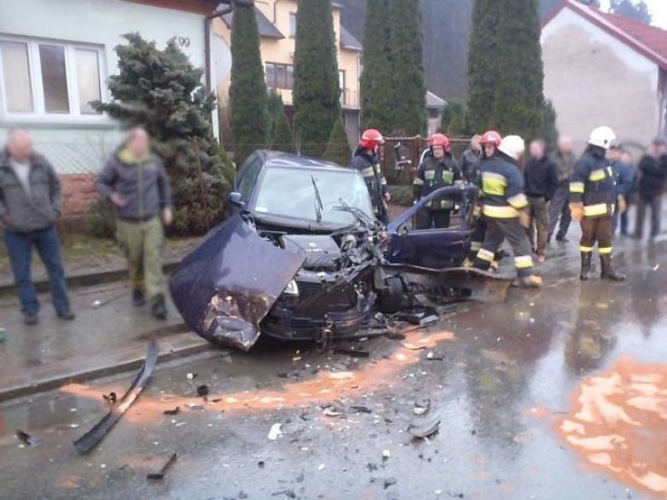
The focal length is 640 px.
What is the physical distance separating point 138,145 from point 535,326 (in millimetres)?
4593

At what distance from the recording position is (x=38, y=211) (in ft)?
19.5

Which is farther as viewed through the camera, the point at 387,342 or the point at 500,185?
the point at 500,185

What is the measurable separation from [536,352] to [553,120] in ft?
38.3

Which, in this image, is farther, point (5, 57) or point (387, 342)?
point (5, 57)

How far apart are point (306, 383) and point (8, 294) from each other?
4.02 meters

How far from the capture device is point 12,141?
19.1 feet

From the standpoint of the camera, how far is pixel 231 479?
374cm

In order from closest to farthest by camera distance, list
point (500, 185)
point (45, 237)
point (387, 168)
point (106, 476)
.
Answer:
point (106, 476), point (45, 237), point (500, 185), point (387, 168)

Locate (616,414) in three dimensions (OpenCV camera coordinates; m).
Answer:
(2.07, 1.20, 4.66)

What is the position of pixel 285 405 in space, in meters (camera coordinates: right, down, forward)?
(-0.36, 1.16, 4.77)

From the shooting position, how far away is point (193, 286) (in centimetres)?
579

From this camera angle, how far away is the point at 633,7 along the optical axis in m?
70.1

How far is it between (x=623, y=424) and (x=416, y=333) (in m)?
2.44

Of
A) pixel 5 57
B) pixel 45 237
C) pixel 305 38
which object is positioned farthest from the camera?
pixel 305 38

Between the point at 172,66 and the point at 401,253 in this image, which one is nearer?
the point at 401,253

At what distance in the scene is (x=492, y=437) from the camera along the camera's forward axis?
4285 mm

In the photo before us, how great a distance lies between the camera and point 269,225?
21.6ft

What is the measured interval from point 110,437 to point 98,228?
17.4 ft

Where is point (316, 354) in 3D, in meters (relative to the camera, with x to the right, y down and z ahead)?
(-0.16, 0.97, 5.87)

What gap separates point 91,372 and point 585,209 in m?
6.43

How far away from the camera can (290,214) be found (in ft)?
22.2

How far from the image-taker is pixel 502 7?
623 inches
